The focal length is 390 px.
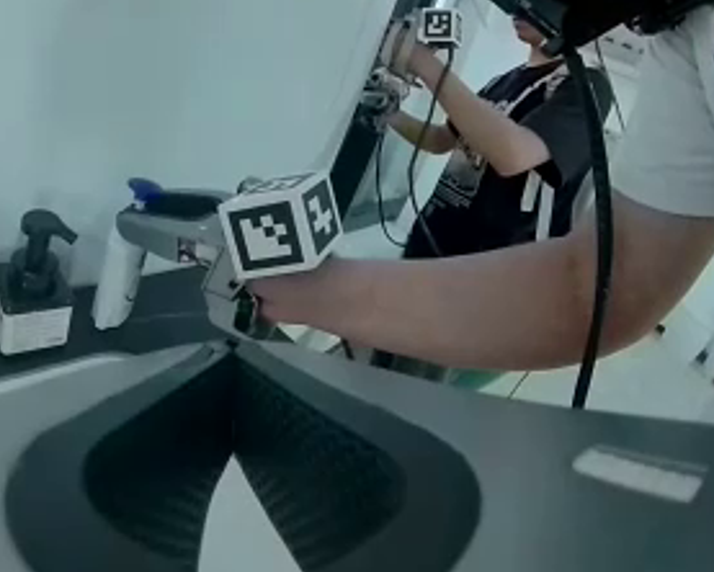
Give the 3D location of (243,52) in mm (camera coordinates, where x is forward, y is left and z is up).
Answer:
(402, 128, 282)

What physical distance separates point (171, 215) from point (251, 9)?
27.0 centimetres

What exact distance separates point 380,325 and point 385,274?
0.141ft

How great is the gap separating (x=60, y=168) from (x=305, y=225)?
25.5 centimetres

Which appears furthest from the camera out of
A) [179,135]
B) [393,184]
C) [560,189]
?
[393,184]

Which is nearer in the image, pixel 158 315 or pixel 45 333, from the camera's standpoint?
pixel 45 333

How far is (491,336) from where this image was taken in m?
0.33

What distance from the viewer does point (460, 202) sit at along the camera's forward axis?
0.99 m

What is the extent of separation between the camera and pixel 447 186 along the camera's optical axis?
1.02 meters

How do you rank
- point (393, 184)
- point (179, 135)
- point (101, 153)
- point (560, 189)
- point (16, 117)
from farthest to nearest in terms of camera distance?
point (393, 184), point (560, 189), point (179, 135), point (101, 153), point (16, 117)

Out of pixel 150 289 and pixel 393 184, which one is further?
pixel 393 184

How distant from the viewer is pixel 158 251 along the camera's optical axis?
1.096 ft

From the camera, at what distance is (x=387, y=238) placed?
213.1 cm

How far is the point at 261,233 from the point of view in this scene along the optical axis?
29.4 cm

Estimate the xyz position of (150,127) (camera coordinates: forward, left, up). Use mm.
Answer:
(357, 221, 166)

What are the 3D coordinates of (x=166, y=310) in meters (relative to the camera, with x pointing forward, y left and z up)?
(0.461, 0.233, -0.041)

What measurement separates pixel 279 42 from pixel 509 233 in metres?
0.71

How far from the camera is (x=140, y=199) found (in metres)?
0.34

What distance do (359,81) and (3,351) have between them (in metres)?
0.70

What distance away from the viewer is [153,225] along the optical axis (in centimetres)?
32.5

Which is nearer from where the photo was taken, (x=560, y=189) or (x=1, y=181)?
(x=1, y=181)

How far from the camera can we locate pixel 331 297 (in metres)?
0.34

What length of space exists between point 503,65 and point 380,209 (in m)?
1.25
